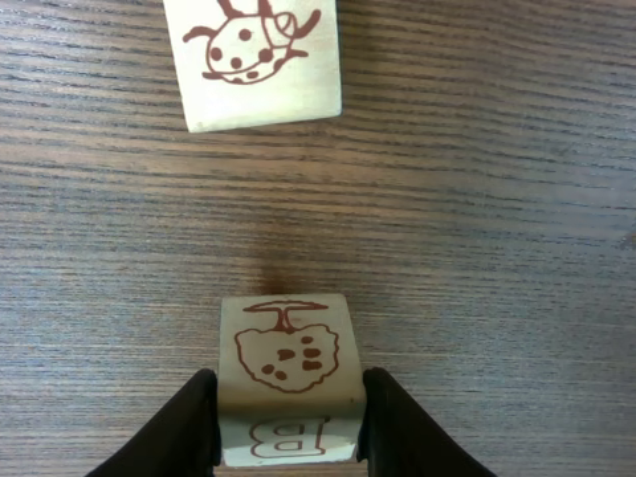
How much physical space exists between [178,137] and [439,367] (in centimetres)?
11.1

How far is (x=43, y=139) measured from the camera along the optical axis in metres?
0.106

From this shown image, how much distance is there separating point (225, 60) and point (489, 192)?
86mm

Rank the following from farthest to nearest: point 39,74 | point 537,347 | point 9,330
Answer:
point 537,347 → point 9,330 → point 39,74

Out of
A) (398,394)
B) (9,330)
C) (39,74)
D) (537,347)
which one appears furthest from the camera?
(537,347)

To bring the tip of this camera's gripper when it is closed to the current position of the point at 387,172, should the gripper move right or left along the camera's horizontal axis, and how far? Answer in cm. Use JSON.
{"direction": "right", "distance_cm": 2.6}

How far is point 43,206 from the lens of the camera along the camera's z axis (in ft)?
0.367

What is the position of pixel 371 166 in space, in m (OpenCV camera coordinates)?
(0.015, -0.020, 0.120)

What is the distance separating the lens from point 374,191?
0.123m

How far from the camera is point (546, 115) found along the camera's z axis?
0.122 m

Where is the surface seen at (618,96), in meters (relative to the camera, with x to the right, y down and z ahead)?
(0.083, -0.039, 0.123)

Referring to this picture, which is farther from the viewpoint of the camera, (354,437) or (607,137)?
(607,137)

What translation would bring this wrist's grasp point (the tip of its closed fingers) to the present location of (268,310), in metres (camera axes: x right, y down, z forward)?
(-0.006, -0.017, 0.008)

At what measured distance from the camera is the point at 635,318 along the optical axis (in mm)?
151

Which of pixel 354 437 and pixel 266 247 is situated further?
pixel 266 247

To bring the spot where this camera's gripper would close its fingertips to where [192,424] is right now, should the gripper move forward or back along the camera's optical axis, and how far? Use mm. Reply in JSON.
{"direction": "back", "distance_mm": 24}

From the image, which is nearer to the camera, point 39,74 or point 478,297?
point 39,74

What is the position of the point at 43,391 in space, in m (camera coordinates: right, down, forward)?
(-0.088, 0.049, 0.132)

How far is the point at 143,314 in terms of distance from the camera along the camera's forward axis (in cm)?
12.7

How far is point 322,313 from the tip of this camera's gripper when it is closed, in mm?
20

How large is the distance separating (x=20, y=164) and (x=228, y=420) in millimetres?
85

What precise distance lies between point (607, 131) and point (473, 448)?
4.64 inches

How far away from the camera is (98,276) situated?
121mm

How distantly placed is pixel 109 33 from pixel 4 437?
0.437 ft

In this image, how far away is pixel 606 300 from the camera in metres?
0.147

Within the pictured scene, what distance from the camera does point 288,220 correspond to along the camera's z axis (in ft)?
0.402

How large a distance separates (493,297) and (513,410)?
0.049 meters
